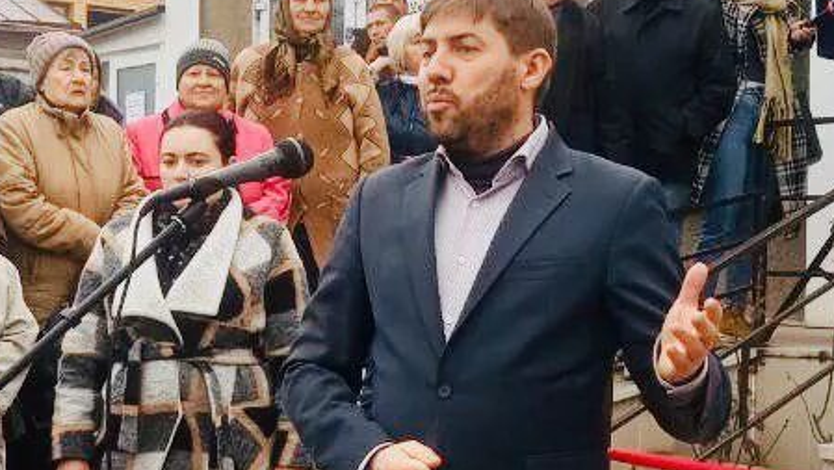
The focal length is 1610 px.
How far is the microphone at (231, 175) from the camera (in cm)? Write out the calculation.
Opposite edges: (161, 184), (312, 167)
True span across the view ≈ 28.4 cm
Span in pixels = sqrt((312 - 161)^2 + (184 - 167)^2) = 152 px
Distance = focal length * true span / span in pixels = 1610 * 28.4 / 152 = 300.8 cm
